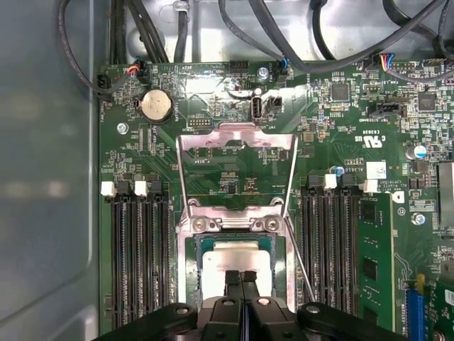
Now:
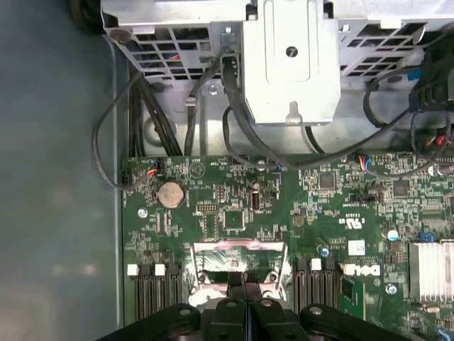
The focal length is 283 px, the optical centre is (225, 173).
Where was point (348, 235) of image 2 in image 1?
[366, 155]
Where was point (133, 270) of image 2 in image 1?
[108, 188]
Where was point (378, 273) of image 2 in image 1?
[402, 201]
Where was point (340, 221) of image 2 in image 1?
[356, 138]
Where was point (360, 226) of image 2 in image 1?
[380, 145]
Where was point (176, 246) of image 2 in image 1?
[162, 167]
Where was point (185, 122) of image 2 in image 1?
[175, 33]
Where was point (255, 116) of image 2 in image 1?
out of view
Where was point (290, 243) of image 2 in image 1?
[298, 164]
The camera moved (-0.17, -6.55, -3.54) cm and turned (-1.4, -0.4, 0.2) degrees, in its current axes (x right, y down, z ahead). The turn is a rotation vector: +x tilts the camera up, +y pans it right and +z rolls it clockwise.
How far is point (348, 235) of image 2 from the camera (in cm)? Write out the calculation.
Match in image 1: (366, 155)
Lens distortion: small
Corrected for the turn = (366, 155) rotated by (1.4, 0.4, -0.2) degrees = (369, 147)
Parallax in y = 147 - 235 = -88 px
Pixels from centre = 147 - 173 = -26 px
Depth = (focal length * move down - pixels from centre * move ahead) / parallax = (283 * (-6.55) - (-26) * (-3.54)) / (-88) = (-1853.65 - 92.04) / (-88) = -1945.69 / (-88) = 22.1 cm
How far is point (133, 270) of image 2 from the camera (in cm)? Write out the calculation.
Match in image 1: (108, 188)
Lens distortion: small
Corrected for the turn = (108, 188) rotated by (1.4, 0.4, -0.2) degrees = (110, 181)
Parallax in y = 181 - 270 = -89 px
Pixels from centre = 181 - 173 = 8 px
Depth = (focal length * move down - pixels from centre * move ahead) / parallax = (283 * (-6.55) - 8 * (-3.54)) / (-89) = (-1853.65 - (-28.32)) / (-89) = -1825.33 / (-89) = 20.5 cm
